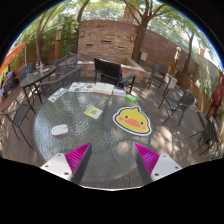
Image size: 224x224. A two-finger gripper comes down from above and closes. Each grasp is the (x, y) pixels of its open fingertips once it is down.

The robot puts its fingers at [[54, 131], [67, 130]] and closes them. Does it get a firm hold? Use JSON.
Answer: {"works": false, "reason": "too_narrow"}

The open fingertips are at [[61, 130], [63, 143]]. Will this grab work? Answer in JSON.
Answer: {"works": false, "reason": "finger_hits_object"}

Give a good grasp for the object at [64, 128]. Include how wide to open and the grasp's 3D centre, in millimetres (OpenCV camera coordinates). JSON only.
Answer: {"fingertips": [[56, 125], [59, 138]], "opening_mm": 87, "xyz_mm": [-280, 104, 383]}

